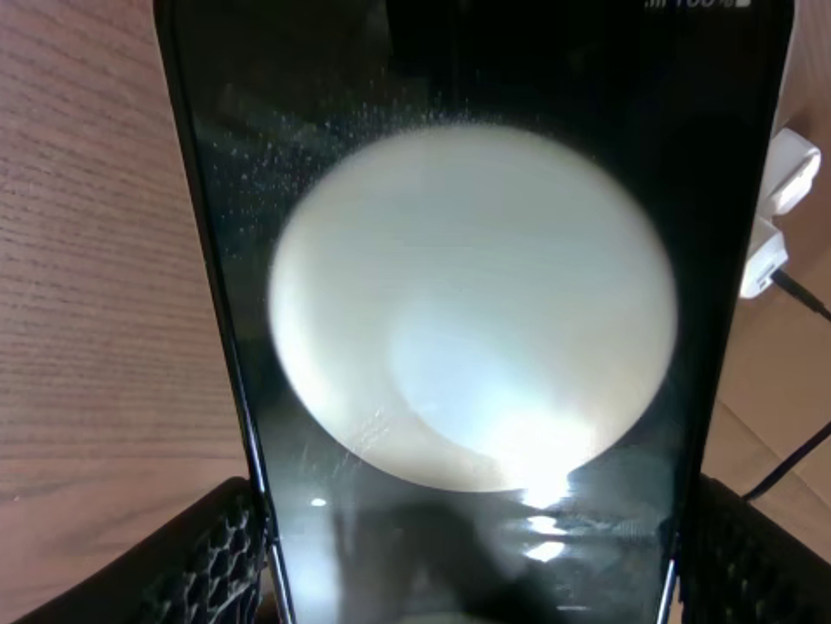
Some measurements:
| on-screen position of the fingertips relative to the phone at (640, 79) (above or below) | below |
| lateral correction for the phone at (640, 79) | right |
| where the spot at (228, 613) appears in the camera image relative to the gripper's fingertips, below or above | below |
